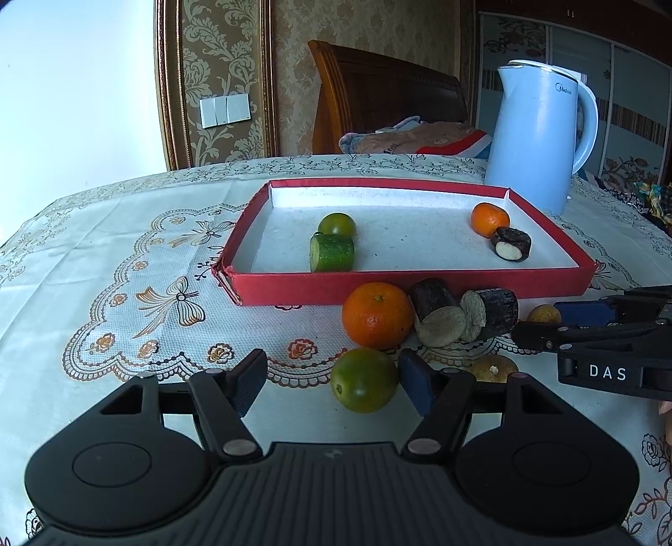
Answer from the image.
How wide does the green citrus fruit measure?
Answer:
The green citrus fruit: about 1.3 inches.
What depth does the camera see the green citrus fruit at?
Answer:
Looks like 5.6 inches.
